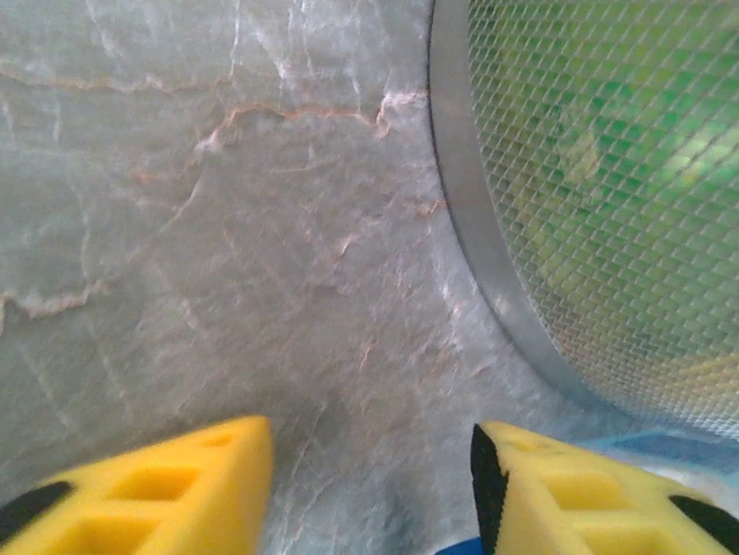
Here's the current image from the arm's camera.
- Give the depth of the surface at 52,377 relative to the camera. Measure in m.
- The depth is 0.077 meters.
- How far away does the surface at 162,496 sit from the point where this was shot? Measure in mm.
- 73 millimeters.
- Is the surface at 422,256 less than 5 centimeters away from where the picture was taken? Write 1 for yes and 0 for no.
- 0
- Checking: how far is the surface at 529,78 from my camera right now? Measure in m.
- It's about 0.109 meters away.
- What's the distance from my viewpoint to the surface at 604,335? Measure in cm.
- Depth: 11.7 centimeters.
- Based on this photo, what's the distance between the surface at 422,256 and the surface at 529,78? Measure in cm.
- I get 5.1 centimeters.
